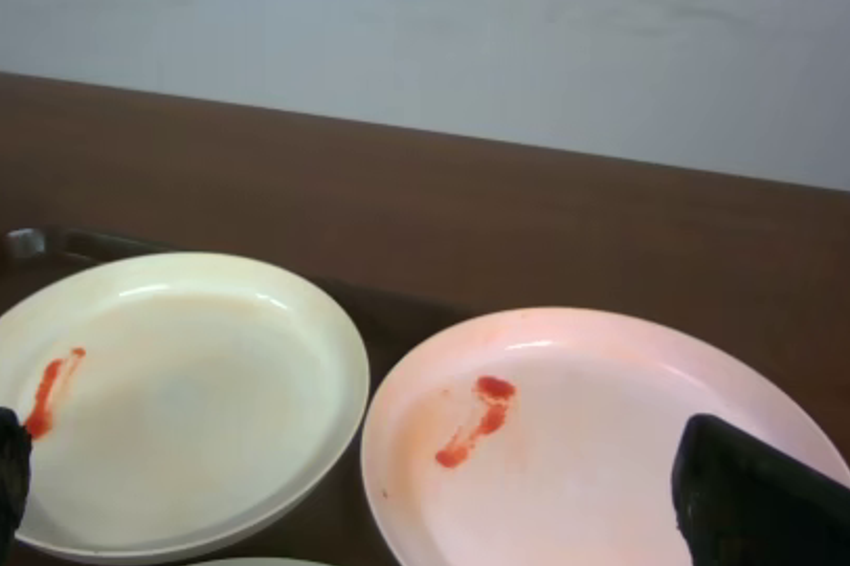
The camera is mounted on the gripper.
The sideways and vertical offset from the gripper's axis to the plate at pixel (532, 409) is 85 millimeters right and 150 millimeters down.
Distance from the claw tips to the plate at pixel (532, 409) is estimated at 245 millimeters.
